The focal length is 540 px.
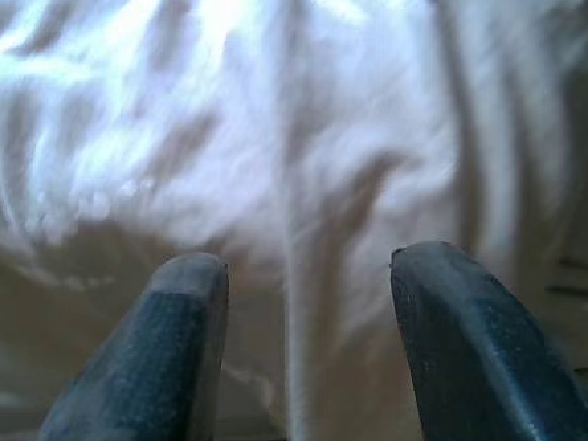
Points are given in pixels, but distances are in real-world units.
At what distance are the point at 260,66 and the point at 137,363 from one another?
0.121 m

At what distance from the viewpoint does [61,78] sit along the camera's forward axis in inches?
6.71

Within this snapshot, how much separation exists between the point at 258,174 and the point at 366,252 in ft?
0.127

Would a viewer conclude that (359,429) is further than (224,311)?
Yes

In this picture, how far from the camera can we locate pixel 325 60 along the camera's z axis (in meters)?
0.162

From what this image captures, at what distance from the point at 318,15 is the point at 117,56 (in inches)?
2.61

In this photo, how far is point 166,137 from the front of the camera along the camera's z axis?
160mm

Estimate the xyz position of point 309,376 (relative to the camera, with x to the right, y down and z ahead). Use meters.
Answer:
(0.005, 0.046, 0.151)

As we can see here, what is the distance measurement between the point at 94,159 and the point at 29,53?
0.047m

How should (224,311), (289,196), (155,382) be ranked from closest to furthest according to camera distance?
(155,382) → (224,311) → (289,196)

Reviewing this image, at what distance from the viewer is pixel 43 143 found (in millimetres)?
167

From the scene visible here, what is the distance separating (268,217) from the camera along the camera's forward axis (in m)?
0.151

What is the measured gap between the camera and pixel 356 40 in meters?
0.164

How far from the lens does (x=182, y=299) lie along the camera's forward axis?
7.3cm

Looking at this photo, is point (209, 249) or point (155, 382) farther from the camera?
point (209, 249)

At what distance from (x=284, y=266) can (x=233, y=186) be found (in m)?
0.028

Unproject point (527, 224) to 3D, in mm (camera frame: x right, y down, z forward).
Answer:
(73, 1, 161)

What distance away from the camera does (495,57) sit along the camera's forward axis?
164mm

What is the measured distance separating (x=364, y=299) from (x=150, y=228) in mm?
67

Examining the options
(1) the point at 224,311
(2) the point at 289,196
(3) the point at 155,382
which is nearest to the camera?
(3) the point at 155,382

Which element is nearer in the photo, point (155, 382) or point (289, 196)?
point (155, 382)

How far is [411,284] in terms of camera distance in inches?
3.64

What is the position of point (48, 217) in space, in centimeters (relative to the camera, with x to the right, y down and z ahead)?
(-8.0, -0.1, 16.8)
